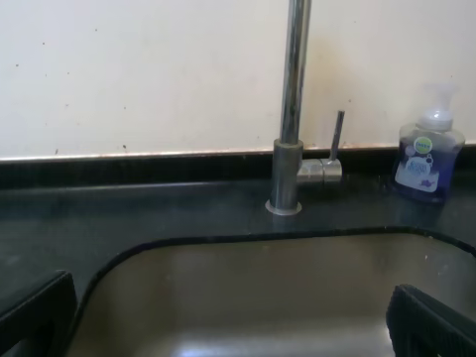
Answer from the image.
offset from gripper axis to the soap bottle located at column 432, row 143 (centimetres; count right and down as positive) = (26.9, 8.7)
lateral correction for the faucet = right
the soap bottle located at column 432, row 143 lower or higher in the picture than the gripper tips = higher
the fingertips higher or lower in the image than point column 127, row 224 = lower
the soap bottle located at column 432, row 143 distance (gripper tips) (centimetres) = 45.0
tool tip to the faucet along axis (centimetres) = 29.4
